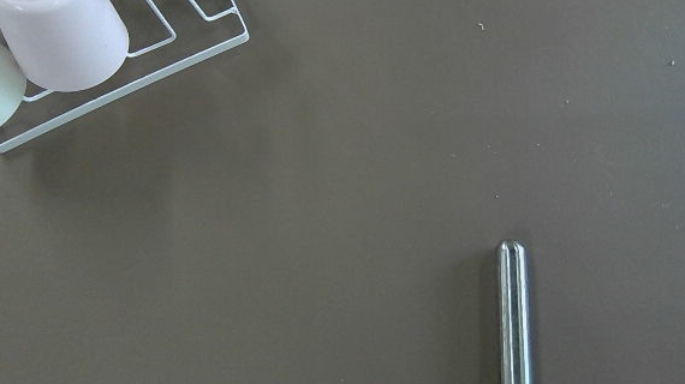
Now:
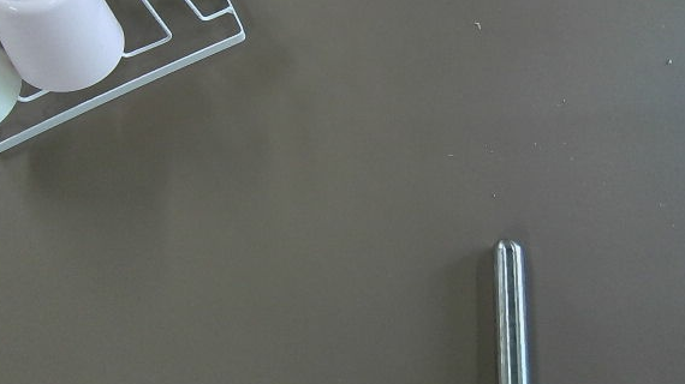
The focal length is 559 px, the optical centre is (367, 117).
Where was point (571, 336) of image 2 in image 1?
[574, 337]
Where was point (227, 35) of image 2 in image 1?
[231, 35]
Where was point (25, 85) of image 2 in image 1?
[30, 85]
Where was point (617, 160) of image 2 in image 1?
[619, 161]
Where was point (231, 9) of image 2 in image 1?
[235, 9]
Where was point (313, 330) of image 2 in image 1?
[316, 330]
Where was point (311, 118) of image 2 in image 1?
[315, 118]
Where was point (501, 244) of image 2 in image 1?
[504, 245]
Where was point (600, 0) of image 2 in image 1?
[603, 1]
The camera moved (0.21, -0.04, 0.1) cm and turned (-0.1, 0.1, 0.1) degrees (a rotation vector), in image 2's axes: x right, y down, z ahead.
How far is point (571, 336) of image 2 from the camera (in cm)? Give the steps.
Match in image 1: (574, 337)
Lens distortion: small
Corrected for the turn = (574, 337) rotated by (0.1, -0.1, -0.1) degrees = (573, 335)
Disparity in x = 573 - 571 = 2 px, too small to triangulate
Depth ≈ 44.3 cm
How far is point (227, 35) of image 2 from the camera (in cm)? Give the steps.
Match in image 1: (231, 35)
Lens distortion: small
Corrected for the turn = (231, 35) rotated by (0.1, -0.1, -0.1) degrees = (230, 34)
Disparity in x = 230 - 227 = 3 px, too small to triangulate
Depth ≈ 49.4 cm
